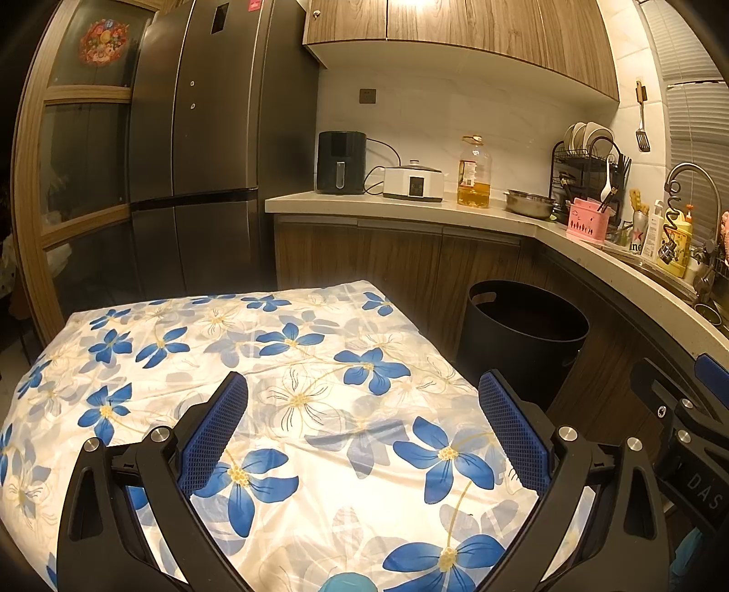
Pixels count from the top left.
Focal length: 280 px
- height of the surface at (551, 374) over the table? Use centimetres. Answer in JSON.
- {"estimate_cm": 1.8}
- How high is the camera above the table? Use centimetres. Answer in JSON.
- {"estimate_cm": 24.4}
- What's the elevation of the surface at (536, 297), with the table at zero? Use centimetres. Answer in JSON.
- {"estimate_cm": 5.3}
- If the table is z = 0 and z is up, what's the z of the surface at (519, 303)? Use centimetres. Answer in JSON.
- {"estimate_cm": 3.0}
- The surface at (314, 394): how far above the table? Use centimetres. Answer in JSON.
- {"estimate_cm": 0.0}
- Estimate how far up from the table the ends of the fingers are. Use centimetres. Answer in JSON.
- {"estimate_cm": 15.5}
